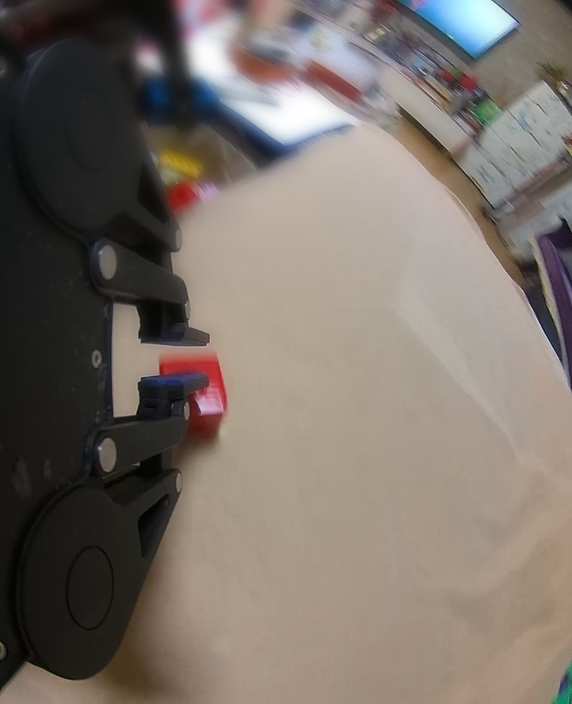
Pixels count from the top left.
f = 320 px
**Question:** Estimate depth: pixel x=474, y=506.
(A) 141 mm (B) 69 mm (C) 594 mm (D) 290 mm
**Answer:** D

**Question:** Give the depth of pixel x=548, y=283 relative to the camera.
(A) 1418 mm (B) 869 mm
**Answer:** A

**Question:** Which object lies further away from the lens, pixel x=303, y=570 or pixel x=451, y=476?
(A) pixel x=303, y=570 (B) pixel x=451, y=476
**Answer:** B

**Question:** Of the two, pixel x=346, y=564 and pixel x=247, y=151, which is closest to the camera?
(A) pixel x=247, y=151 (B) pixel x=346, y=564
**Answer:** B

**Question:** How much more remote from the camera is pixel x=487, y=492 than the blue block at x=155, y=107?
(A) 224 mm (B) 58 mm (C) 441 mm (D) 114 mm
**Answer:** D

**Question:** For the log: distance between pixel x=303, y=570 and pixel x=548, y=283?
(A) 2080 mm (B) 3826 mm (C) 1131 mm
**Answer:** A

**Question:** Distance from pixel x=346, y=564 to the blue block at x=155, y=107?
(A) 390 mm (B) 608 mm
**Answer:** A

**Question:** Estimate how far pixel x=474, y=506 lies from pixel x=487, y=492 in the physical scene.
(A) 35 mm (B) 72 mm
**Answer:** A

